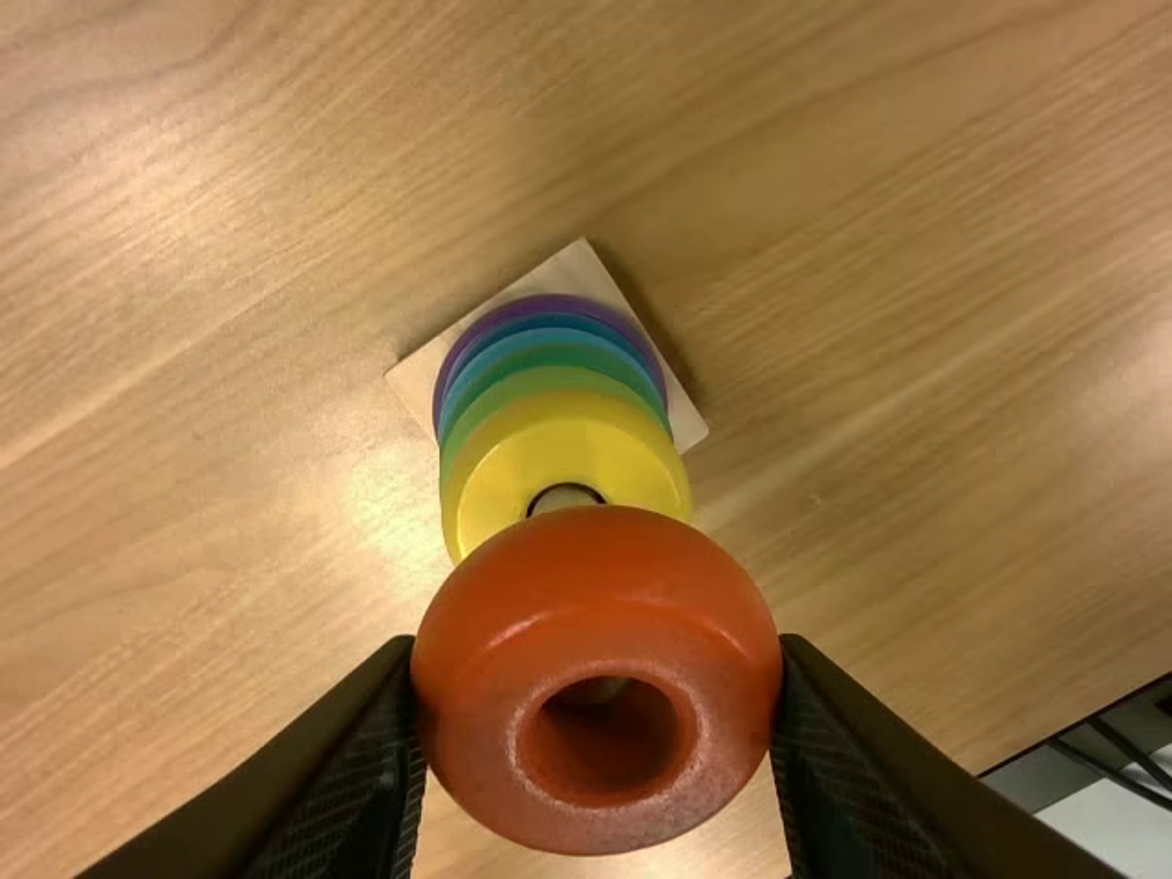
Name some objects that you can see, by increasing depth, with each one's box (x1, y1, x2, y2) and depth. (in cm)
1. yellow toy ring: [441, 388, 690, 562]; 13.8 cm
2. purple toy ring: [432, 293, 667, 427]; 22.3 cm

